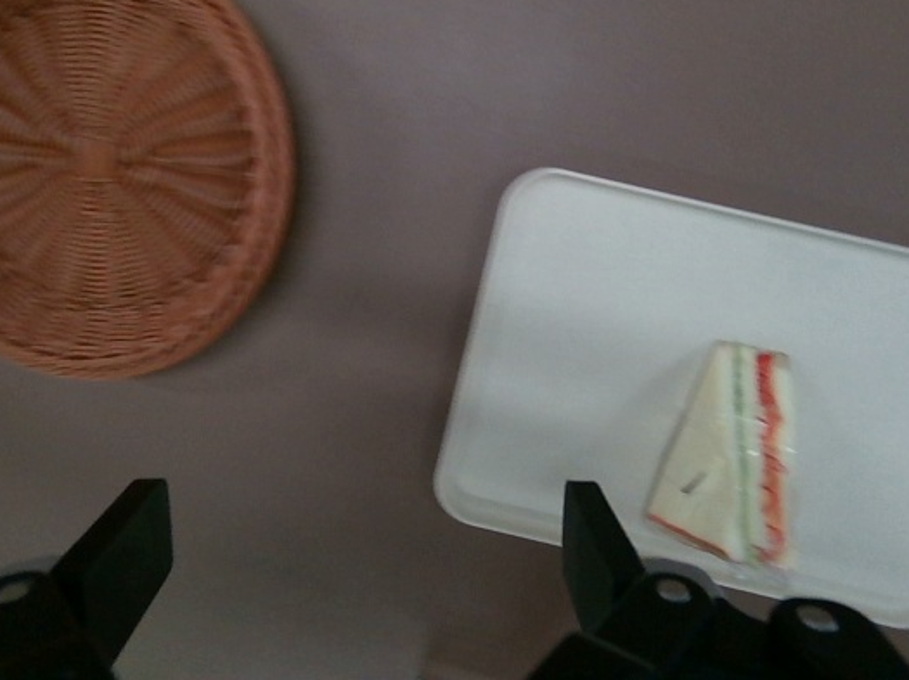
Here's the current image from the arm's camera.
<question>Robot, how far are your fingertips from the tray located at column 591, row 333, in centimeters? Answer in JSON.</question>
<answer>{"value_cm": 33.5}</answer>
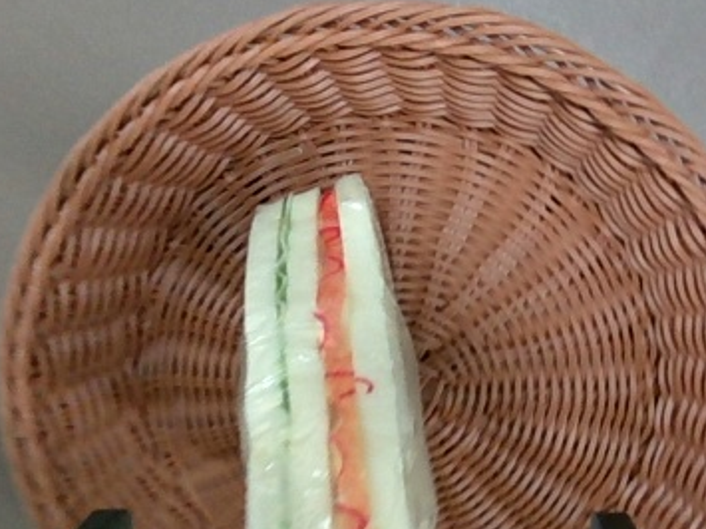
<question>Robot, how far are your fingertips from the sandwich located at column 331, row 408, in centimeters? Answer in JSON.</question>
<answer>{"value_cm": 8.0}</answer>
